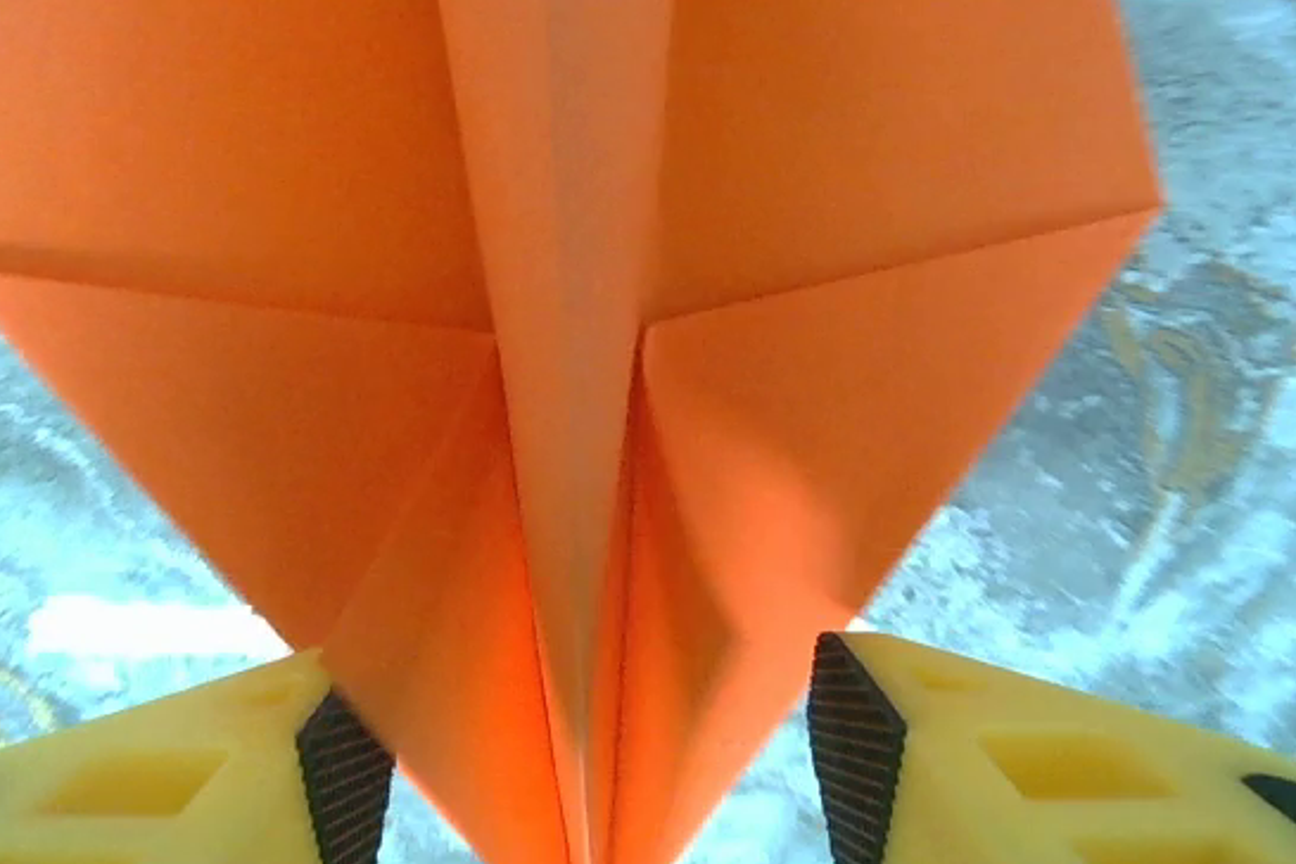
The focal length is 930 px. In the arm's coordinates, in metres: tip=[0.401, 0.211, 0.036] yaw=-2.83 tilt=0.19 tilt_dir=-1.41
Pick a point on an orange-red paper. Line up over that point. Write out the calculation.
Orange-red paper: pixel (359, 210)
Going straight down, the gripper lands at: (601, 663)
Error right in the picture: about -0.020 m
Error up in the picture: about 0.048 m
Picture right, in the arm's axes = (cos(yaw), sin(yaw)) = (cos(-2.83), sin(-2.83)) = (-0.952, -0.307)
Picture up, in the arm's axes = (-sin(yaw), cos(yaw)) = (0.307, -0.952)
Move = error right * picture right + error up * picture up = -0.020 * (-0.952, -0.307) + 0.048 * (0.307, -0.952) = (0.034, -0.040) m
Target = tip + move = (0.401, 0.211) + (0.034, -0.040) = (0.435, 0.171) m
Length of the move = sqrt(0.034^2 + (-0.040)^2) = 0.052 m
Lined up before the move (within 0.02 m)? 0.052 >= 0.02, so no
